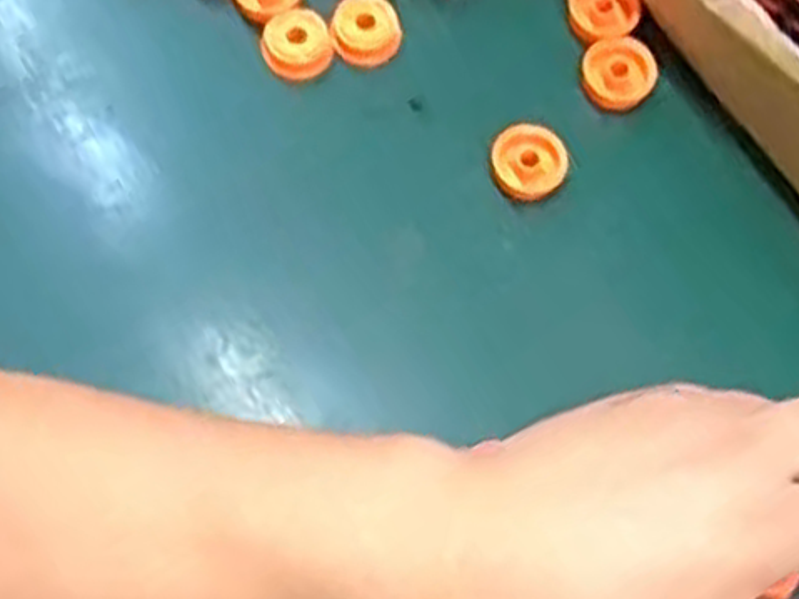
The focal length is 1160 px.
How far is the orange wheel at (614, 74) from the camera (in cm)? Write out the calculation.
Opposite edges: (580, 74), (659, 74)
Actual size ≈ 2.9 cm
Size in pixels = 659 − 580 = 79 px
Depth = focal length × actual size / size in pixels = 1160 × 2.9 / 79 = 42.6 cm
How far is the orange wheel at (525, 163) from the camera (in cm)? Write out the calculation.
Opposite edges: (488, 163), (570, 163)
Actual size ≈ 2.9 cm
Size in pixels = 570 − 488 = 82 px
Depth = focal length × actual size / size in pixels = 1160 × 2.9 / 82 = 41.0 cm
